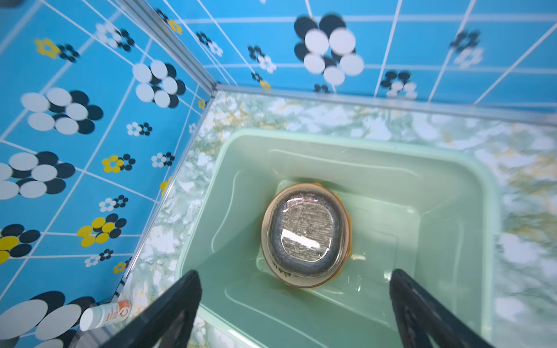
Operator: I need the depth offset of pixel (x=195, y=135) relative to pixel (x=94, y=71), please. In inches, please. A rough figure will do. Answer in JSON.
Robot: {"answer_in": 7}
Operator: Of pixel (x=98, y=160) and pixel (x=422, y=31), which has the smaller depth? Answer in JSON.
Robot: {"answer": "pixel (x=422, y=31)"}
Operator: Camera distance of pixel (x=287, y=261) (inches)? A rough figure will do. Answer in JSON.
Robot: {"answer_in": 15}
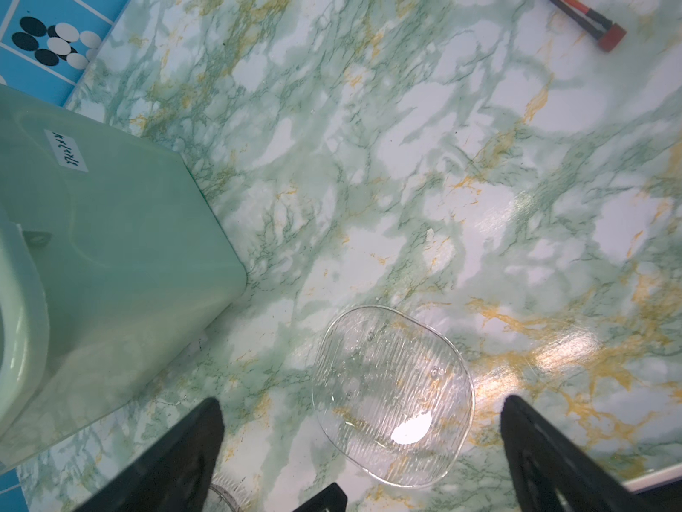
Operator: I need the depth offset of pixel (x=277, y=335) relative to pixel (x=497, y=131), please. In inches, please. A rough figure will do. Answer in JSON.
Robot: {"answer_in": 4}
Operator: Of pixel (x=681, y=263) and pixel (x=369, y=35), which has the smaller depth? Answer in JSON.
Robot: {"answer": "pixel (x=681, y=263)"}
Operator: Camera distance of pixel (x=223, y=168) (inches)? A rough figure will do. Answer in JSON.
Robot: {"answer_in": 14}
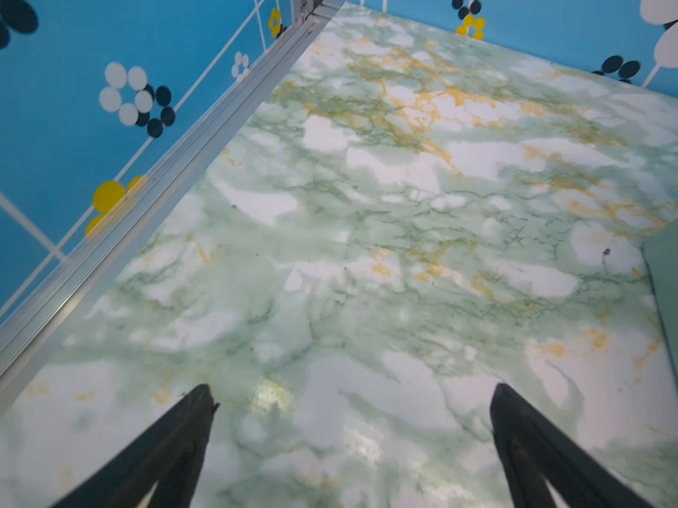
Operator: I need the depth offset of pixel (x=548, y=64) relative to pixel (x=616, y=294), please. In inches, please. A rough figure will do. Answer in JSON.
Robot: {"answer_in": 5}
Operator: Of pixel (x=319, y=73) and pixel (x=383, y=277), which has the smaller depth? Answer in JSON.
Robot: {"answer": "pixel (x=383, y=277)"}
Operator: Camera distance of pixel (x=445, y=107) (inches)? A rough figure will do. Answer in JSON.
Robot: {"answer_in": 11}
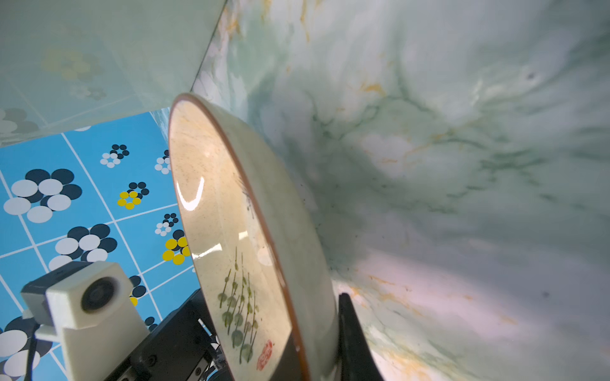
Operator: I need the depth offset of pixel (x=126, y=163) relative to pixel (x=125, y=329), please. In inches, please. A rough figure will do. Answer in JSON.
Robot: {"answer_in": 16}
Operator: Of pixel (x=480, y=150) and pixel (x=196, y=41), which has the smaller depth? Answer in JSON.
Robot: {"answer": "pixel (x=480, y=150)"}
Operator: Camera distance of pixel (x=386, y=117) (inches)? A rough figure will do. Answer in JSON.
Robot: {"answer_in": 3}
